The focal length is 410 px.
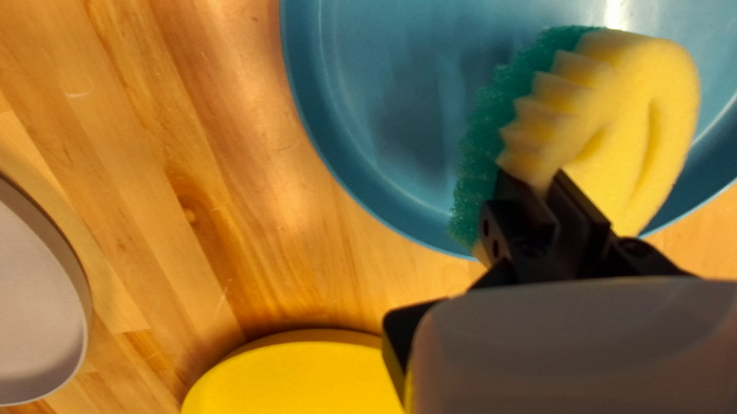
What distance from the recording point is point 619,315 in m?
0.072

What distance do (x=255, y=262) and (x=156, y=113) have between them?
0.370 feet

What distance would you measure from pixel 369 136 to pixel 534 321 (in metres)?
0.171

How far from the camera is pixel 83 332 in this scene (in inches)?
11.34

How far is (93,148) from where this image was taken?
246 mm

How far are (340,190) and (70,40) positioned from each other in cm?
16.5

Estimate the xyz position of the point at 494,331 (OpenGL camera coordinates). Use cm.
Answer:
(2.2, -2.2, -7.0)

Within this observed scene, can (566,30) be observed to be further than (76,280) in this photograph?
No

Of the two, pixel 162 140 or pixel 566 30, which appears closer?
pixel 566 30

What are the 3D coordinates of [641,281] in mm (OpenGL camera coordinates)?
(54, -15, -80)

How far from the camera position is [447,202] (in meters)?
0.246

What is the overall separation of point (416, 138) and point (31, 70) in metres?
0.216

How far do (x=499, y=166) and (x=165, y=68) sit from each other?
183mm

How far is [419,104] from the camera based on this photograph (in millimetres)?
221

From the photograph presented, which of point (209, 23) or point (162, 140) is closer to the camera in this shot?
point (209, 23)

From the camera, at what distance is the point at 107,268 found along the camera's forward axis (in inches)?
11.46

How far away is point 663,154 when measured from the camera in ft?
0.528

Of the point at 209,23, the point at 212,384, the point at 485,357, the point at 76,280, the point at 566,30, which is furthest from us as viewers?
the point at 212,384

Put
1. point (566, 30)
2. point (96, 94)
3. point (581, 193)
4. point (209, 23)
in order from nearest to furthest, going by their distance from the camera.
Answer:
point (581, 193)
point (566, 30)
point (209, 23)
point (96, 94)

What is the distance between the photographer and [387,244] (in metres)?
0.269

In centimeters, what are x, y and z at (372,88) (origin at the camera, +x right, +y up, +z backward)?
(0.4, 6.2, -21.8)

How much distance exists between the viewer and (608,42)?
137 millimetres

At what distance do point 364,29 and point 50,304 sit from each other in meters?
0.305
